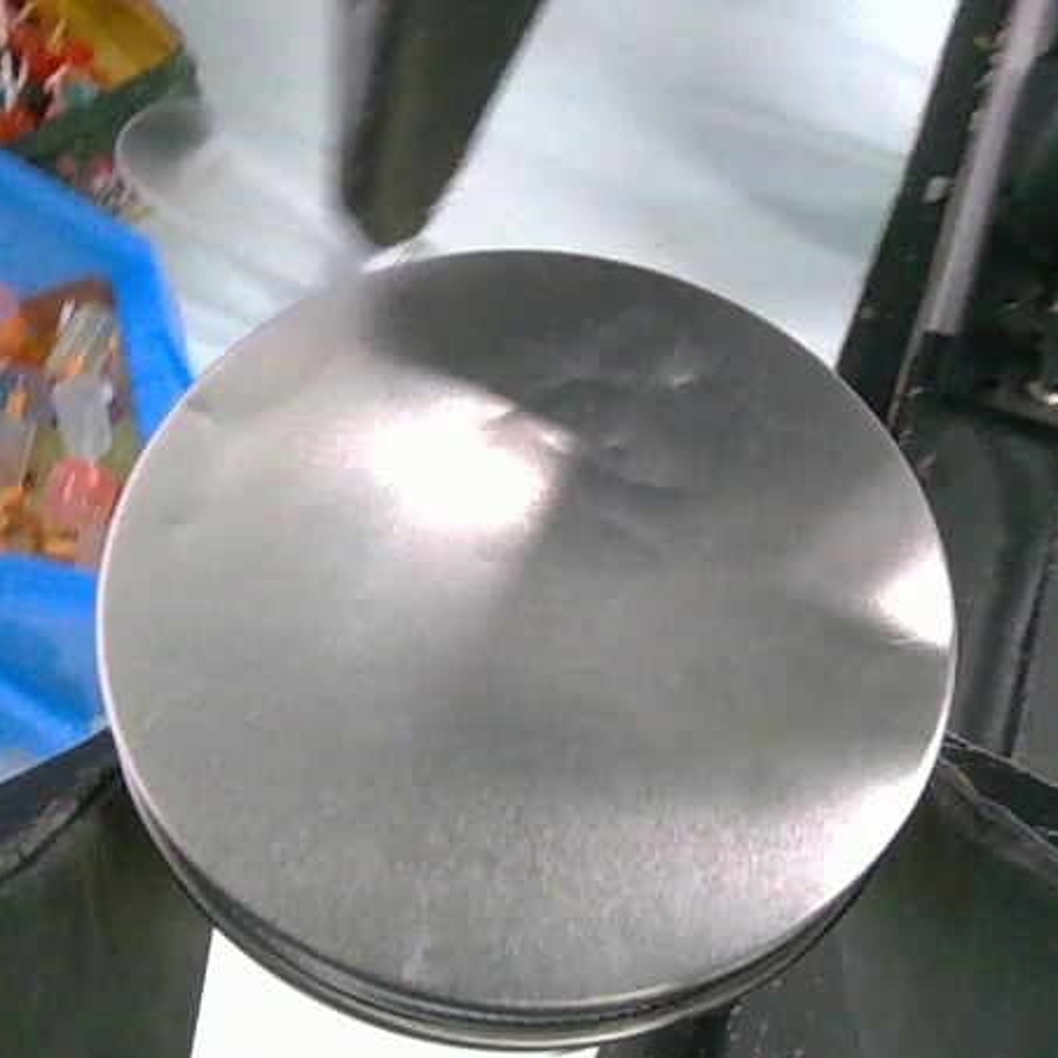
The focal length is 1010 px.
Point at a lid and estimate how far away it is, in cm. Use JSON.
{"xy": [532, 621], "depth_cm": 9.2}
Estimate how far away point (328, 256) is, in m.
0.406
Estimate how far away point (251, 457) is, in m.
0.098
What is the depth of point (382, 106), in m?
0.094
